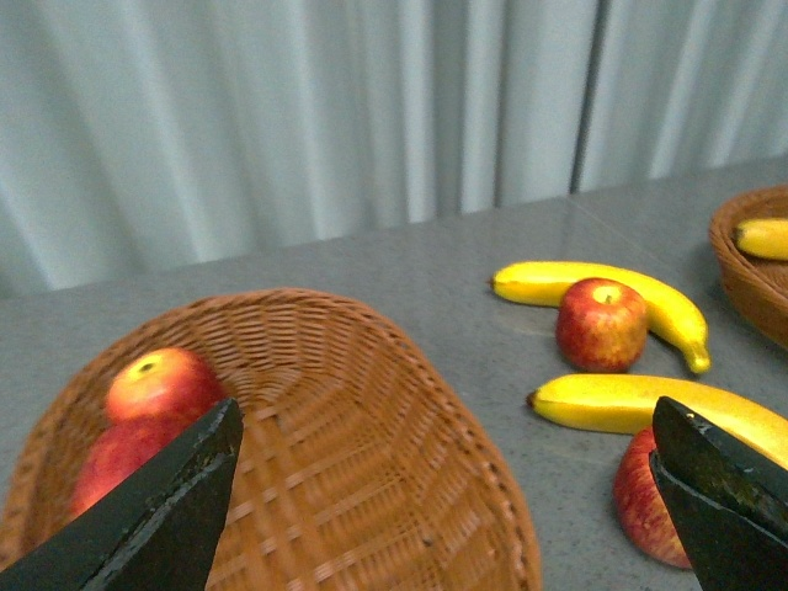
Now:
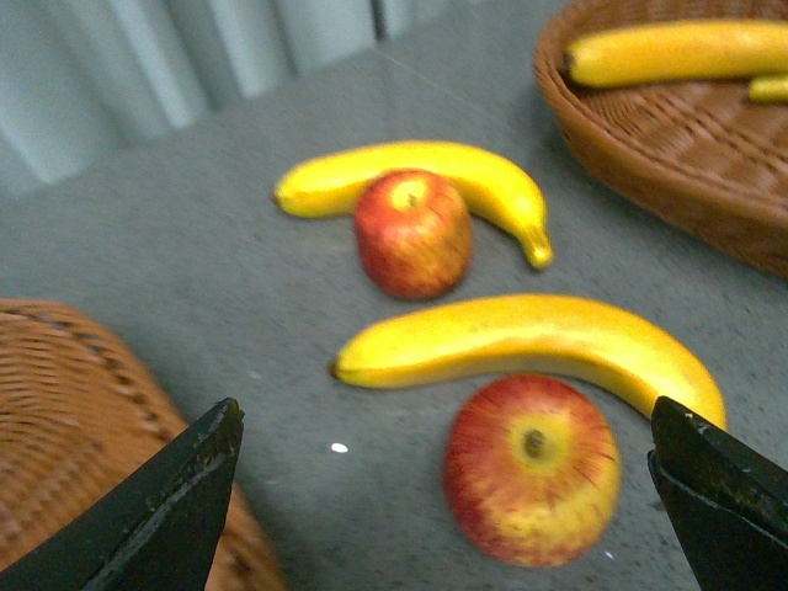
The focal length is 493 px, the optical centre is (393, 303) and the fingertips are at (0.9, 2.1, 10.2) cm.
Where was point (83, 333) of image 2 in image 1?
[380, 323]
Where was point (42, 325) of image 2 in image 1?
[355, 313]
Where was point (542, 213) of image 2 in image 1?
[704, 334]
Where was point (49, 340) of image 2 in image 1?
[354, 323]
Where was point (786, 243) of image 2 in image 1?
out of view
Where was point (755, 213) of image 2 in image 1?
out of view
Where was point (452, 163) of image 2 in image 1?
[635, 285]
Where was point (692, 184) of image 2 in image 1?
out of view
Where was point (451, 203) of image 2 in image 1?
[639, 306]
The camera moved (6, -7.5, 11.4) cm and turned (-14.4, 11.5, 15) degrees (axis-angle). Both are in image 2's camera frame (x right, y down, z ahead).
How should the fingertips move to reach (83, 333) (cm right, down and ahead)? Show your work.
Match in image 1: (380, 323)
Lens distortion: small
With the camera's turn undone = (380, 323) rotated by (14.4, -11.5, -15) degrees = (268, 214)
Shift in x = 268 - 83 = 185 px
Pixels from centre = 268 - 393 = -125 px
Depth = (focal length * move right - pixels from centre * move ahead) / shift = (493 * 6 - (-125) * 11.4) / 185 = (2958 - (-1425)) / 185 = 4383 / 185 = 23.7 cm
Right of the camera: about -15.1 cm
Down from the camera: about 1.5 cm
Offset = (right, down, depth) - fingertips = (-15.1, 1.5, 23.7) - (0.9, 2.1, 10.2) = (-16.0, -0.6, 13.5) cm
Between the fingers? no
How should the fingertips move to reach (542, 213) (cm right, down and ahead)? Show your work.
Match in image 1: (704, 334)
Lens distortion: small
With the camera's turn undone = (704, 334) rotated by (14.4, -11.5, -15) degrees = (570, 148)
Shift in y = 148 - 213 = -65 px
Pixels from centre = 148 - 303 = -155 px
Depth = (focal length * move down - pixels from centre * move ahead) / shift = (493 * (-7.5) - (-155) * 11.4) / (-65) = (-3697.5 - (-1767)) / (-65) = -1930.5 / (-65) = 29.7 cm
Right of the camera = (x - centre x) * depth / focal length = (542 - 393) * 29.7 / 493 = 9.0 cm
Down from the camera = (y - centre y) * depth / focal length = (213 - 303) * 29.7 / 493 = -5.4 cm
Offset = (right, down, depth) - fingertips = (9.0, -5.4, 29.7) - (0.9, 2.1, 10.2) = (8.1, -7.5, 19.5) cm
Between the fingers? no
